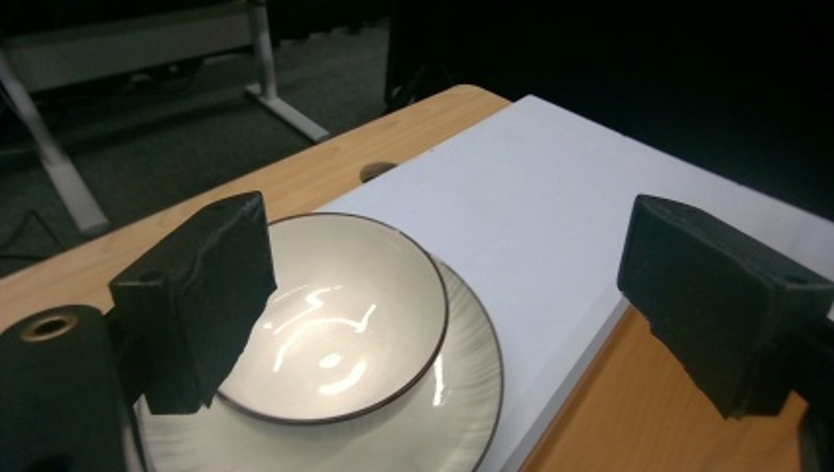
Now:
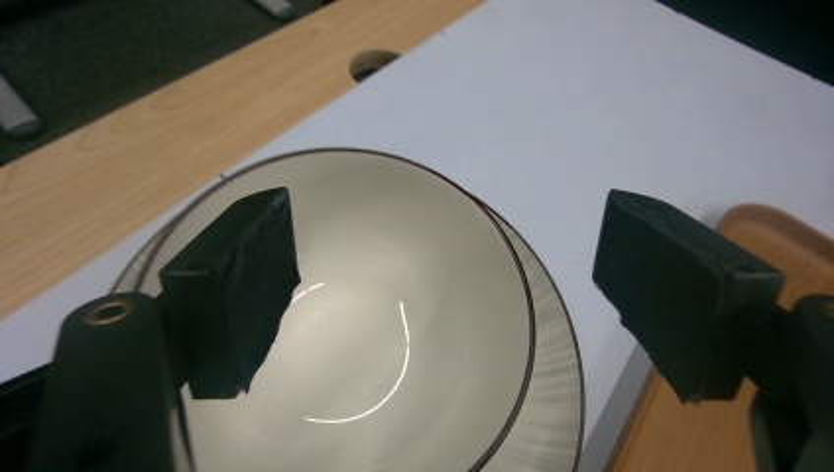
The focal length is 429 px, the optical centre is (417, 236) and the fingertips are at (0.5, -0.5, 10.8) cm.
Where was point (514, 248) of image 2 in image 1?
[439, 272]
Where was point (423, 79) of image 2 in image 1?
[413, 181]
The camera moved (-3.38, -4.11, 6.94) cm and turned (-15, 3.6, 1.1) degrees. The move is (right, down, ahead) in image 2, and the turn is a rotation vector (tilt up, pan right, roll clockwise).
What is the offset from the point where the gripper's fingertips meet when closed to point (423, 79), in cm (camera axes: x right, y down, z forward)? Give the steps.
Same point in image 1: (413, 181)
Lens distortion: small
Corrected for the turn = (413, 181) rotated by (15, -3.6, -1.1) degrees = (382, 60)
Parallax in x = 382 − 423 = -41 px
Pixels from centre = 382 − 417 = -35 px
Depth = (focal length × move right − pixels from centre × move ahead) / parallax = (429 × (-3.38) − (-35) × 6.94) / (-41) = (-1450.02 − (-242.9)) / (-41) = -1207.12 / (-41) = 29.4 cm
Right of the camera = (x − centre x) × depth / focal length = (423 − 417) × 29.4 / 429 = 0.4 cm
Down from the camera = (y − centre y) × depth / focal length = (79 − 236) × 29.4 / 429 = -10.8 cm
From the fingertips = (right, down, depth) − fingertips = (0.4, -10.8, 29.4) − (0.5, -0.5, 10.8) = (-0.1, -10.3, 18.6) cm
Would the fingertips close on that exact spot? no
